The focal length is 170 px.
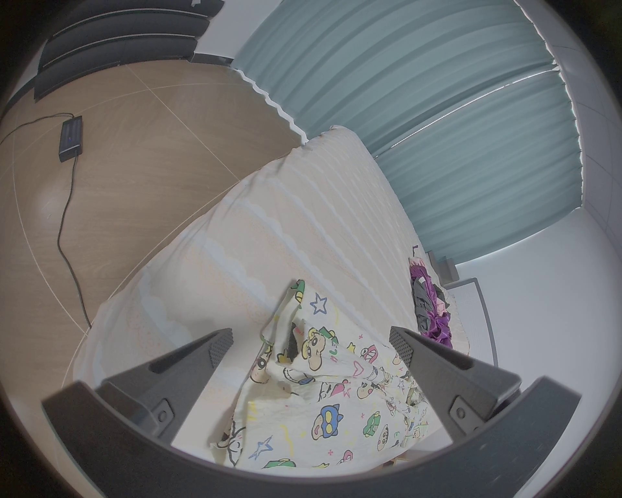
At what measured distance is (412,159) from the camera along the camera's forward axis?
1208 mm

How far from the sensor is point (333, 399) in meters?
0.15

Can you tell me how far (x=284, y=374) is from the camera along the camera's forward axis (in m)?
0.14

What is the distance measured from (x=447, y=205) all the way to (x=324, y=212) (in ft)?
5.72

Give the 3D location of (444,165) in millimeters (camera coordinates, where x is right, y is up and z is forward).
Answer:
(1187, 736, 1128)

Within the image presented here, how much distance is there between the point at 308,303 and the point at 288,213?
0.13 m

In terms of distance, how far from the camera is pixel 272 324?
0.510 ft

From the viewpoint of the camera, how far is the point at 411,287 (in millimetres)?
575

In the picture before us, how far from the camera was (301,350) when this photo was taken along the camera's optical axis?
0.14 metres

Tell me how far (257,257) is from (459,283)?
2.30 meters

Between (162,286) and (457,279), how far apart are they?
242.6 cm

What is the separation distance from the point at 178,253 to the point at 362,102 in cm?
160.8

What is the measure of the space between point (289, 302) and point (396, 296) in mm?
379

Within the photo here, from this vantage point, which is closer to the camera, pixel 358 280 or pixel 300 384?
pixel 300 384

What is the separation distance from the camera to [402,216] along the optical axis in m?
1.00

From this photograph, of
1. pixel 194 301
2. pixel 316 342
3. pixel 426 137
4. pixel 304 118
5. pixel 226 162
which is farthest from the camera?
pixel 304 118

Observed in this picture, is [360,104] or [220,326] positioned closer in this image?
[220,326]

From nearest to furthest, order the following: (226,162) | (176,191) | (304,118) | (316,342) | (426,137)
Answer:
(316,342) < (176,191) < (226,162) < (426,137) < (304,118)

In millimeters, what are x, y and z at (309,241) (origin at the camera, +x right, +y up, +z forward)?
(0, 12, 246)

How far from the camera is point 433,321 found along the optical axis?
538mm

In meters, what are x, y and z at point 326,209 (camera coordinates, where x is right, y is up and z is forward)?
(0.031, 0.076, 0.313)

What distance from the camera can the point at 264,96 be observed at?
1214mm

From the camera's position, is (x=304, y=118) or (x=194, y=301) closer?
(x=194, y=301)
